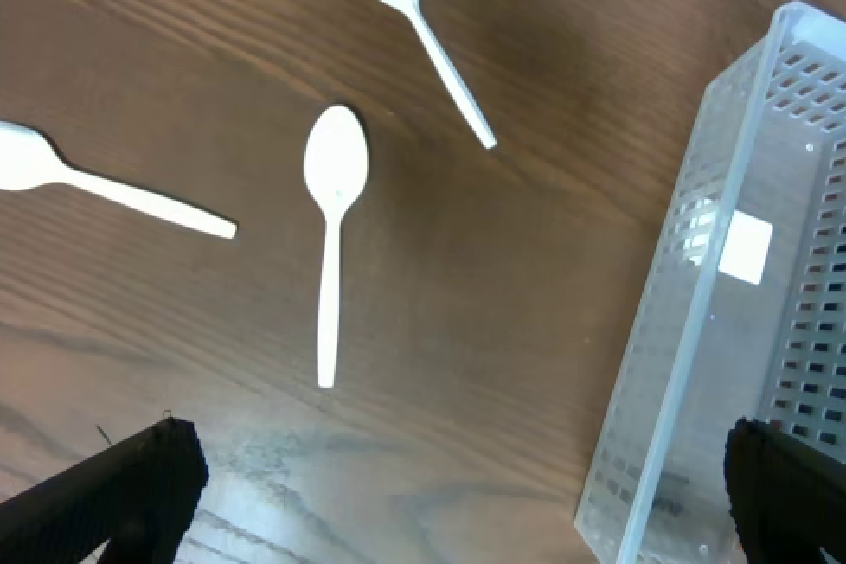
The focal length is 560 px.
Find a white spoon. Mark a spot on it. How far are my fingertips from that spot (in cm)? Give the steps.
Where the fingertips would meet: pixel (452, 452), depth ≈ 9.5 cm
White spoon: pixel (336, 163), depth ≈ 34.5 cm
Ahead = object depth − fingertip depth = 34.5 − 9.5 = 25.0 cm
Right of the fingertips ≈ -7.4 cm
Down from the fingertips ≈ -8.9 cm
Total distance = √(ahead² + right² + down²) = √(25.0² + (-7.4)² + (-8.9)²) = 27.5 cm
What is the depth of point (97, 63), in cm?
33.5
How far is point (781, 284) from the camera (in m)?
0.391
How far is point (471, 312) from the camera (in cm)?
35.5
